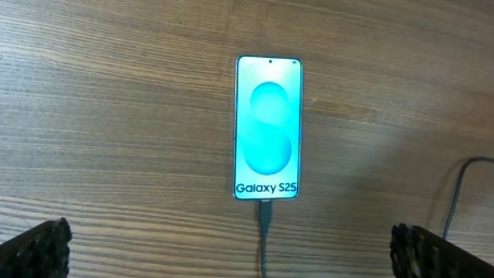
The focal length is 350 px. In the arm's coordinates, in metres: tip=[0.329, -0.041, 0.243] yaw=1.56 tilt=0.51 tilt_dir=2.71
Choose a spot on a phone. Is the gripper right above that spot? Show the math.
Phone: pixel (269, 75)
Spot straight below the gripper: (177, 150)
Error right in the image ~ 0.090 m
Error up in the image ~ 0.076 m
Image right, in the arm's axes = (cos(yaw), sin(yaw)) = (cos(1.56), sin(1.56)) = (0.011, 1.000)
Image up, in the arm's axes = (-sin(yaw), cos(yaw)) = (-1.000, 0.011)
Move = error right * image right + error up * image up = 0.090 * (0.011, 1.000) + 0.076 * (-1.000, 0.011) = (-0.075, 0.091) m
Goal = tip + move = (0.329, -0.041) + (-0.075, 0.091) = (0.254, 0.050) m
Distance to move = sqrt((-0.075)**2 + 0.091**2) = 0.118 m
Lined up (within 0.02 m)? 0.118 >= 0.02, so no
